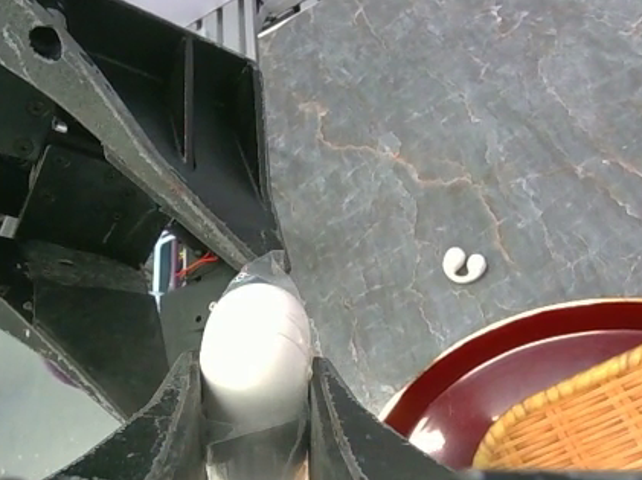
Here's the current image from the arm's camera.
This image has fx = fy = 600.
1. distance from camera to the spot at [194, 96], in centimetres? Leave out the unit.
17.9
2. In this image, which is closer: the spot at [148, 211] or the spot at [404, 369]?
spot at [148, 211]
3. How much farther than the spot at [545, 381] is the spot at [162, 282] from the camera, in centimetres? Leave out the unit.
19.3
4. The spot at [386, 360]: more than 20 cm from the lens or not? Yes or no?
Yes.
5. Along the viewing direction, how far away is the spot at [252, 183], in centimetres? Leave out the unit.
16.2
